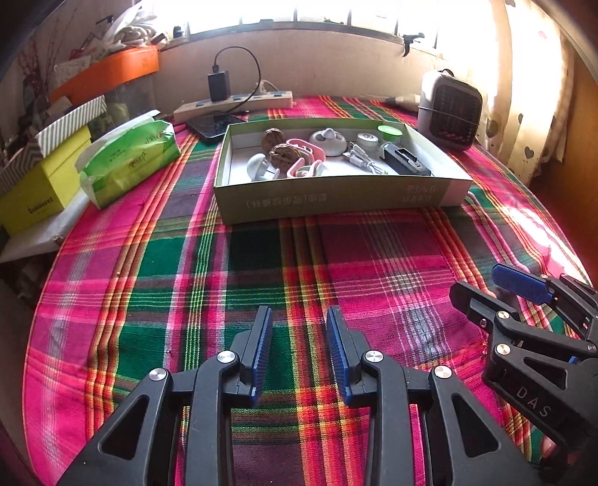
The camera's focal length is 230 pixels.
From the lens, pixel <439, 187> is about 7 inches away.
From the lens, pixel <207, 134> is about 11 inches away.
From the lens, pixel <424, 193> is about 7 inches away.
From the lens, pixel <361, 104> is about 18 inches away.
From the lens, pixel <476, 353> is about 4 inches away.
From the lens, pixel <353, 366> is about 3 inches away.
